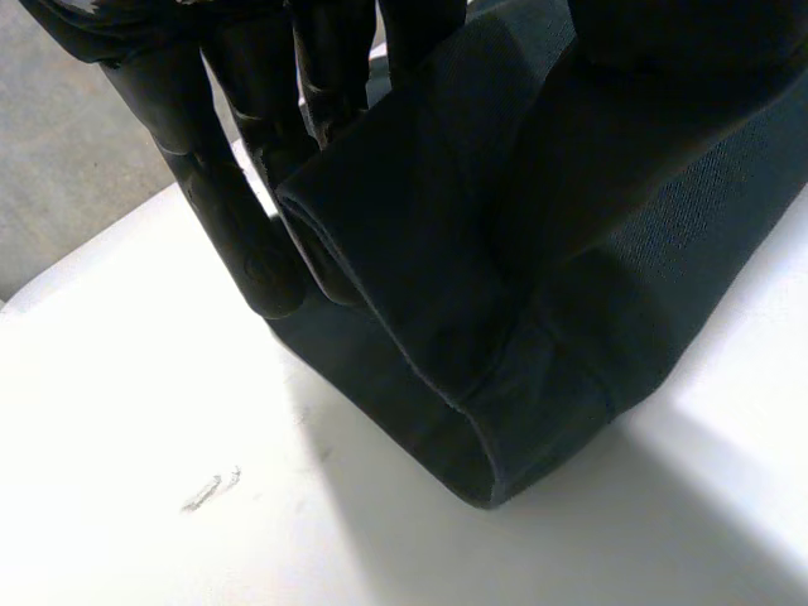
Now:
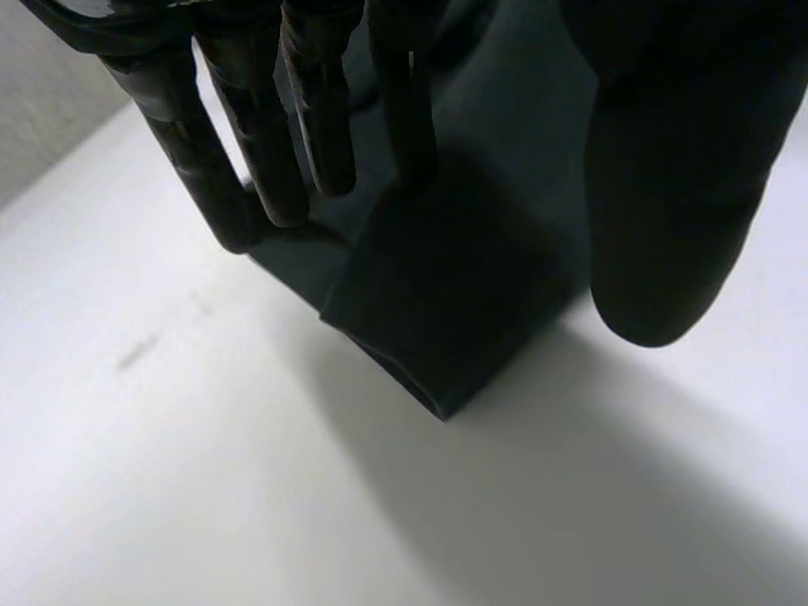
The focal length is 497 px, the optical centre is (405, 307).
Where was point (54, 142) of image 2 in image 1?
[159, 171]
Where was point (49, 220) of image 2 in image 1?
[138, 256]
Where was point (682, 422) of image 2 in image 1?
out of view
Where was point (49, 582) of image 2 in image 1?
out of view
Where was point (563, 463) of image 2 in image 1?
out of view
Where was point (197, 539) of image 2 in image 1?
out of view
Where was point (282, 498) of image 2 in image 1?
out of view
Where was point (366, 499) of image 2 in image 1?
out of view
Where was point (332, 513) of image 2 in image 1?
out of view
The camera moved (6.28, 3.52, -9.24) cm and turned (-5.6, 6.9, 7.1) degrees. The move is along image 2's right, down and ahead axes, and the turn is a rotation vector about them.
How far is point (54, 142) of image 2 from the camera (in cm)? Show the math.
In image 1: (159, 171)
Lens distortion: small
Corrected for the turn = (159, 171) rotated by (5.6, -6.9, -7.1) degrees = (50, 144)
Disparity in x = 50 − 54 = -4 px, too small to triangulate
Depth ≈ 66.8 cm
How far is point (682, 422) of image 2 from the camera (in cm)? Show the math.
In image 1: out of view, so can't triangulate
Depth ≈ 14.5 cm
